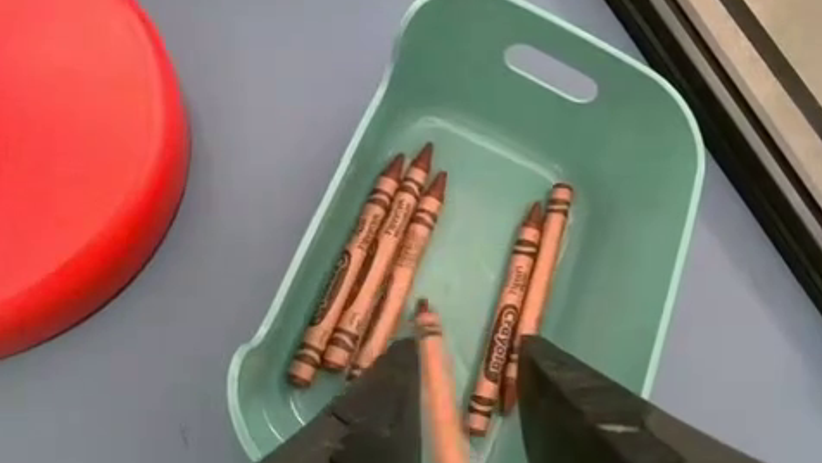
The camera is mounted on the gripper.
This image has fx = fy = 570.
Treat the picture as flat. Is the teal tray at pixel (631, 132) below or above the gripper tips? above
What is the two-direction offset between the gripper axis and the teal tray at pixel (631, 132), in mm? 64 mm right, then 34 mm up
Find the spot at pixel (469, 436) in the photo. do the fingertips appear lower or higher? higher
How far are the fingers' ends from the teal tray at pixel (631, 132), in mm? 127 mm
